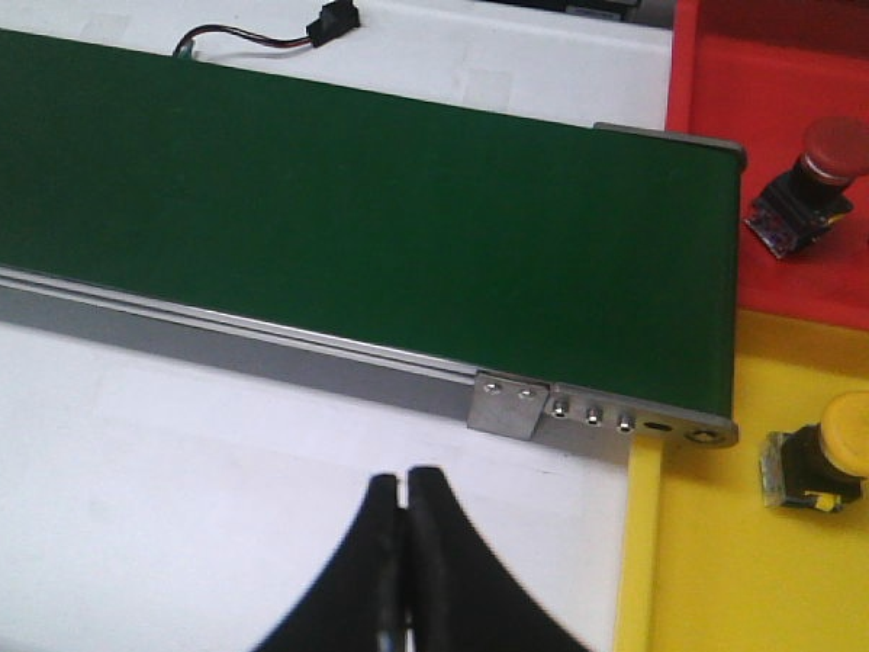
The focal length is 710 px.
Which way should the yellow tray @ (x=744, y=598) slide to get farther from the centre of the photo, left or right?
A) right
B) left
A
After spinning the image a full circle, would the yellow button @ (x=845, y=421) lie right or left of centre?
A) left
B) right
B
